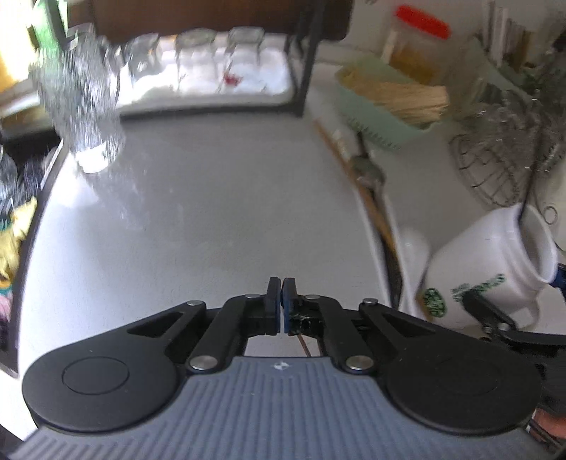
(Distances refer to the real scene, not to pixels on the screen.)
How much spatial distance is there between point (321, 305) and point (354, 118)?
274 millimetres

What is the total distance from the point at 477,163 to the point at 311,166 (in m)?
0.300

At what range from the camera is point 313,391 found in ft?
0.164

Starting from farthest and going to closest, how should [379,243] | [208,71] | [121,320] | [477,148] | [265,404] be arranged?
[477,148], [208,71], [379,243], [121,320], [265,404]

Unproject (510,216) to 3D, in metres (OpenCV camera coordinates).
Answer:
(0.175, -0.005, 0.148)

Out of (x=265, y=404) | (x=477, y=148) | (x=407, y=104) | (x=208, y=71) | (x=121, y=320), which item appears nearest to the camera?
(x=265, y=404)

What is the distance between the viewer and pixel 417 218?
276mm

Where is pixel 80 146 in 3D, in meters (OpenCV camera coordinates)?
(-0.224, -0.084, 0.223)

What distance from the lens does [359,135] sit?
1.067 ft

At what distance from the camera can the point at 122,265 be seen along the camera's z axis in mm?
212

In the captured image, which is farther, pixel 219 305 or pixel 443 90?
pixel 443 90

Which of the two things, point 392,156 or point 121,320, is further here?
point 392,156

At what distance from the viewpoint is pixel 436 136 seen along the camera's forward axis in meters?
0.360

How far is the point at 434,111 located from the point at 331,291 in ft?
0.812

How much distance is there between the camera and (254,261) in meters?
0.232

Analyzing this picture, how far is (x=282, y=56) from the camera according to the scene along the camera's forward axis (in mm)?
364

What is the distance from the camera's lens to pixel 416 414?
1.51 inches

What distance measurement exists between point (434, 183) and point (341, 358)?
321mm

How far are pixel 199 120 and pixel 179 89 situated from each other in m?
0.066

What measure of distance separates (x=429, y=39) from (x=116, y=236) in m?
0.472

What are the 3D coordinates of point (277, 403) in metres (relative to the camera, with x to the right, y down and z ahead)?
(-0.001, 0.038, 0.046)

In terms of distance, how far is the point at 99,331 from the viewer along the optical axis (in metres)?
0.181
